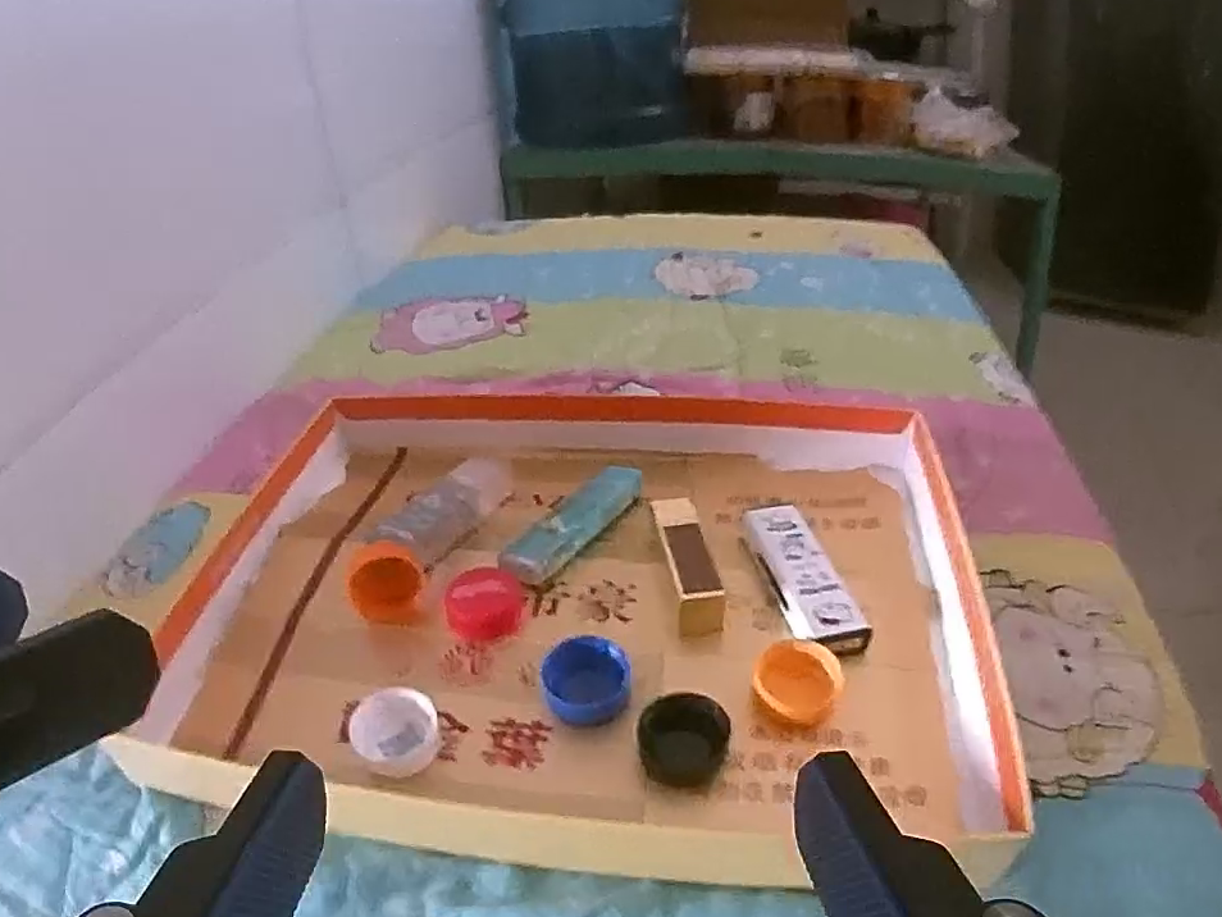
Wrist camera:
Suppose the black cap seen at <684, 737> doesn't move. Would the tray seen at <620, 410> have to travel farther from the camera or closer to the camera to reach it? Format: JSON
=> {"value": "closer"}
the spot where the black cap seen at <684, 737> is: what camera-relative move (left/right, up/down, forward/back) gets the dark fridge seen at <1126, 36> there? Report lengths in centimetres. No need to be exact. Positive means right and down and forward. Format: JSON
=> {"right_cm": -133, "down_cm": 132, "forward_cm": -100}
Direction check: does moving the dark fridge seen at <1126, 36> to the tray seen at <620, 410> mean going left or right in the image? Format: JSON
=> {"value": "left"}
